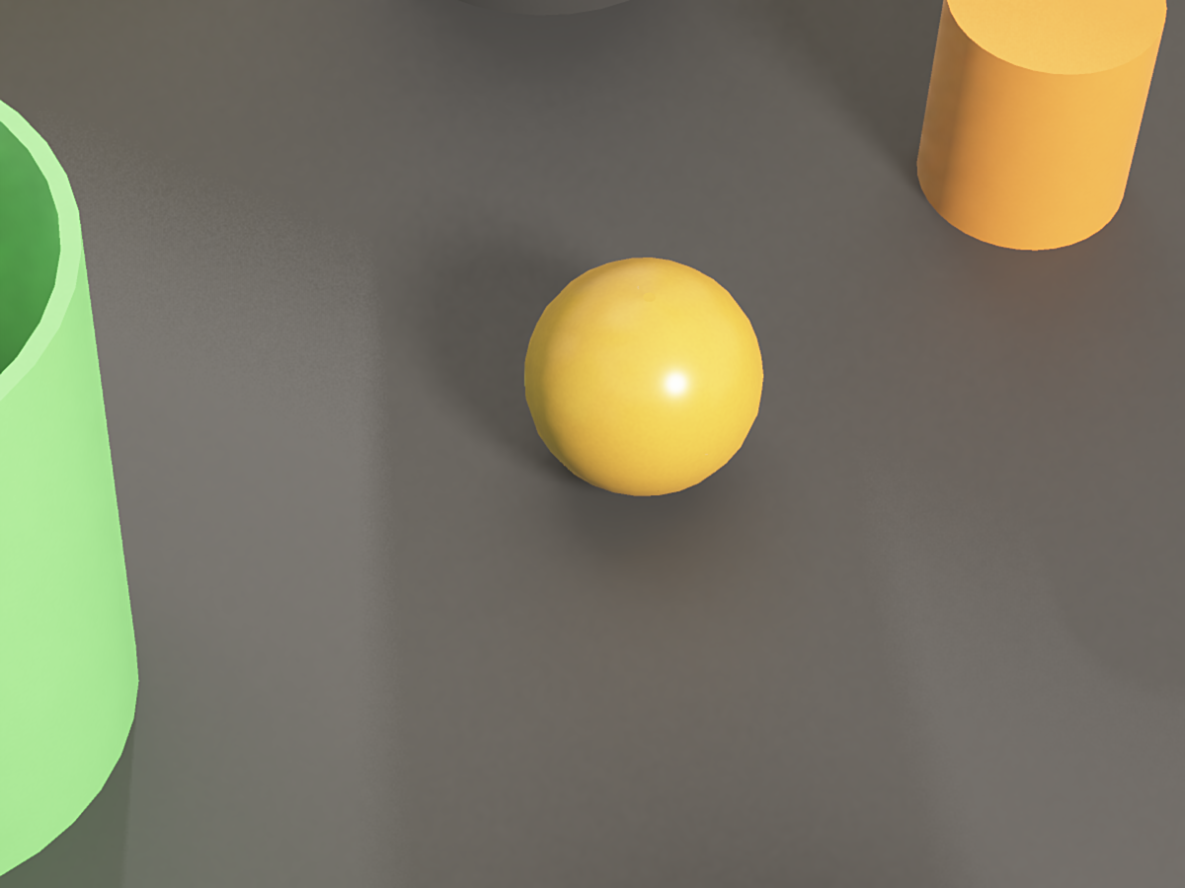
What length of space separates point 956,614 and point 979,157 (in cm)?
9.6

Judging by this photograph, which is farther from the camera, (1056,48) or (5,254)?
(1056,48)

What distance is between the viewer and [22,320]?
519 millimetres

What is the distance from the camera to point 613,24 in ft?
2.163

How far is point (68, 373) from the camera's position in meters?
0.465

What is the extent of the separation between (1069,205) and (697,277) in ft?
0.301

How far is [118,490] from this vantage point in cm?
57.8

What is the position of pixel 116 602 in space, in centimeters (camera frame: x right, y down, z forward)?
(-7.8, 2.6, 51.9)

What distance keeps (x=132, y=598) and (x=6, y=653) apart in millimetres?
77

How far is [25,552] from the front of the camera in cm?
47.4

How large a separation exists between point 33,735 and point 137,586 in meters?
0.062

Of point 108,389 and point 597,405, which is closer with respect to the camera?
point 597,405

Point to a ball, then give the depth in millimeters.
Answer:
(643, 376), 550 millimeters

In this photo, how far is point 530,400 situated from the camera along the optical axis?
0.566 m

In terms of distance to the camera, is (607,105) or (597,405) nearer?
(597,405)

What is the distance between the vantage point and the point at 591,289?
559 mm

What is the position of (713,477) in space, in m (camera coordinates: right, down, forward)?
(0.022, 0.006, 0.585)

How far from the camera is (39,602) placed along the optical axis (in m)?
0.486
